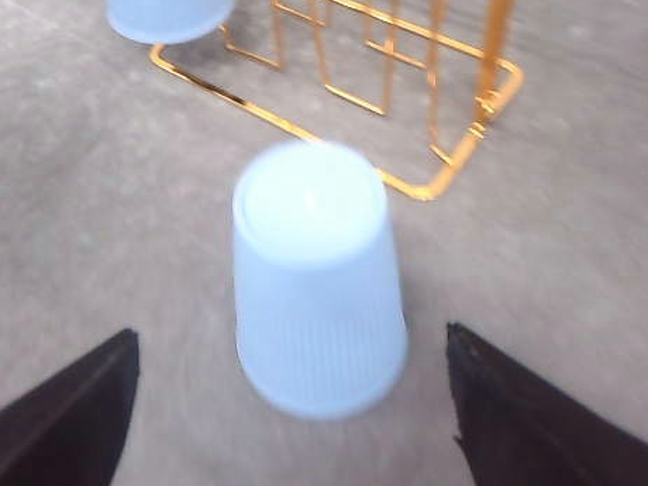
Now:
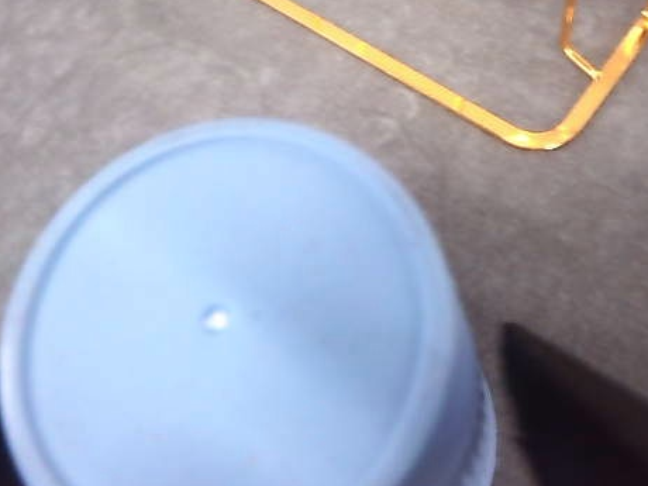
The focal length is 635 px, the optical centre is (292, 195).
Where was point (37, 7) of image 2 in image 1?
[122, 119]
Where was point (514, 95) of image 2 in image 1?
[409, 171]
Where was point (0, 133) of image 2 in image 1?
[106, 189]
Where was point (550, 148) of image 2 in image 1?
[429, 199]
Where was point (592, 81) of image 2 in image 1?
[448, 164]
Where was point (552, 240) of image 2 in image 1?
[431, 240]
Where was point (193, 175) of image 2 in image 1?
[296, 160]
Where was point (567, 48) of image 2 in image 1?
[435, 148]
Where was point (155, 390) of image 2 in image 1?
[293, 220]
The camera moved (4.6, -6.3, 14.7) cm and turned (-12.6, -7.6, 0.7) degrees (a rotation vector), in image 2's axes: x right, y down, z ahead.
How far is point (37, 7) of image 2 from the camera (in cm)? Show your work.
Match in image 1: (122, 119)
Lens distortion: small
With the camera's turn undone = (122, 119) rotated by (12.6, 7.6, -0.7) degrees = (202, -23)
Disparity in x = 202 - 37 = 165 px
Pixels from centre = 202 - 292 = -90 px
Depth = (focal length * move right - pixels from centre * move ahead) / disparity = (635 * 4.6 - (-90) * 14.7) / 165 = (2921 - (-1323)) / 165 = 4244 / 165 = 25.7 cm
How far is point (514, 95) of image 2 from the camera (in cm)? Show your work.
Match in image 1: (409, 171)
Lens distortion: small
With the camera's turn undone = (409, 171) rotated by (12.6, 7.6, -0.7) degrees = (504, 22)
Disparity in y = 22 - 95 = -73 px
Pixels from centre = 22 - 195 = -173 px
Depth = (focal length * move down - pixels from centre * move ahead) / disparity = (635 * (-6.3) - (-173) * 14.7) / (-73) = (-4000.5 - (-2543.1)) / (-73) = -1457.4 / (-73) = 20.0 cm
